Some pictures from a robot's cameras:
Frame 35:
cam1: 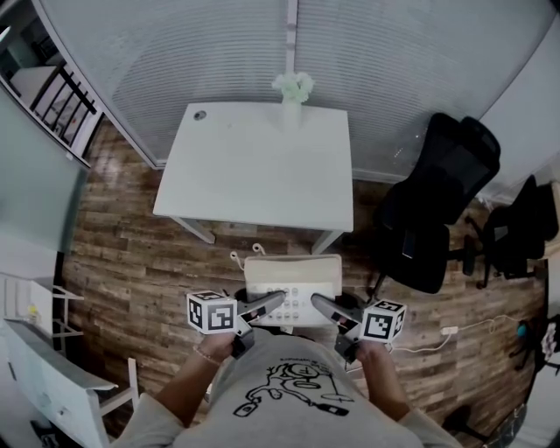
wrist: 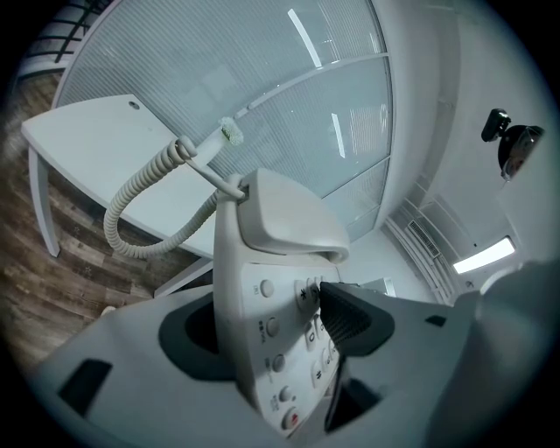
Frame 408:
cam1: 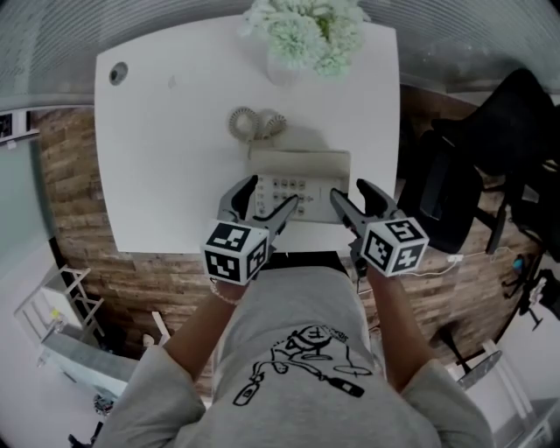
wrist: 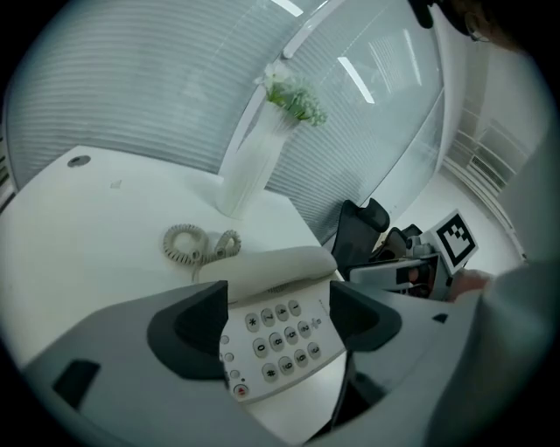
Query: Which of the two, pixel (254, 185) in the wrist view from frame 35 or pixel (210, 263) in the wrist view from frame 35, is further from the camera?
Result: In terms of distance to the camera, between pixel (254, 185) in the wrist view from frame 35 and pixel (210, 263) in the wrist view from frame 35 the larger belongs to pixel (210, 263) in the wrist view from frame 35.
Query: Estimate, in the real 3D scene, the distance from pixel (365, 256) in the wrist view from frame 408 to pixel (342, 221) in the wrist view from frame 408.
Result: Straight-line distance, pixel (365, 256) in the wrist view from frame 408 to pixel (342, 221) in the wrist view from frame 408: 35.6 cm.
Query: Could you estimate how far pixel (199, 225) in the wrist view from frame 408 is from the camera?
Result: Pixel (199, 225) in the wrist view from frame 408 is at a depth of 21.1 cm.
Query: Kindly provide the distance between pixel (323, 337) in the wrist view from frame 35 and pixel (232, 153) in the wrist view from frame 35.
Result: The distance separating pixel (323, 337) in the wrist view from frame 35 and pixel (232, 153) in the wrist view from frame 35 is roughly 86.5 cm.
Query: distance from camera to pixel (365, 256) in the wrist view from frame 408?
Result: Pixel (365, 256) in the wrist view from frame 408 has a depth from the camera of 87.0 cm.
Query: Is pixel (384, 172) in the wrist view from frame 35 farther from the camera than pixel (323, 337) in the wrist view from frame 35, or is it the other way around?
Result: Comparing how far pixel (384, 172) in the wrist view from frame 35 and pixel (323, 337) in the wrist view from frame 35 are from the camera, the farther is pixel (384, 172) in the wrist view from frame 35.
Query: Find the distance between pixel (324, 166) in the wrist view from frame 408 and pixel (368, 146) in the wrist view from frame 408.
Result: Going straight from pixel (324, 166) in the wrist view from frame 408 to pixel (368, 146) in the wrist view from frame 408 covers 29.9 cm.
